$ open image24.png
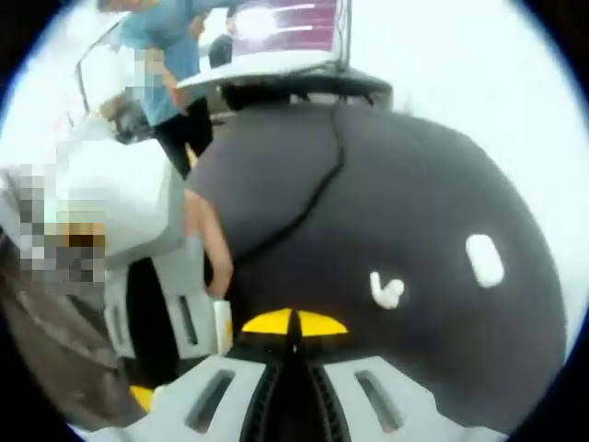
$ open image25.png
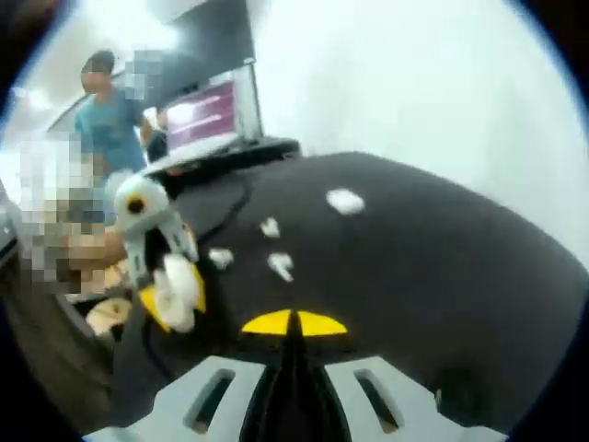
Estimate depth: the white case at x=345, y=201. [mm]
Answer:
301
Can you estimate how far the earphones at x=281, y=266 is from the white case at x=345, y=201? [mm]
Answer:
158
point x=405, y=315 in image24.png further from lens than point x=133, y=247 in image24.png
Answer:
yes
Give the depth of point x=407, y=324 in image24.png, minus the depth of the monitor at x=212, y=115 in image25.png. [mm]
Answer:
-519
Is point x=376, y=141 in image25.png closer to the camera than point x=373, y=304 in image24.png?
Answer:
no
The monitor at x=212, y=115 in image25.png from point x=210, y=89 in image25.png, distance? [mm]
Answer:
119
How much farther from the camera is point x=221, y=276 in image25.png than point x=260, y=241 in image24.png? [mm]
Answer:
40
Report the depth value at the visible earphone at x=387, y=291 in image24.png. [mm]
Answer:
122
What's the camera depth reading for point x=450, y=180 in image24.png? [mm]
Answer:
226
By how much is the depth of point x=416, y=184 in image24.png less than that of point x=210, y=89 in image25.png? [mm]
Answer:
376
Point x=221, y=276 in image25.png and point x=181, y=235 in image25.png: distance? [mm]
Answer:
72
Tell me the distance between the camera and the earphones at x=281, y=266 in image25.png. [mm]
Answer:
204
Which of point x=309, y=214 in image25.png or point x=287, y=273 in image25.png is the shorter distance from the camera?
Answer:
point x=287, y=273 in image25.png
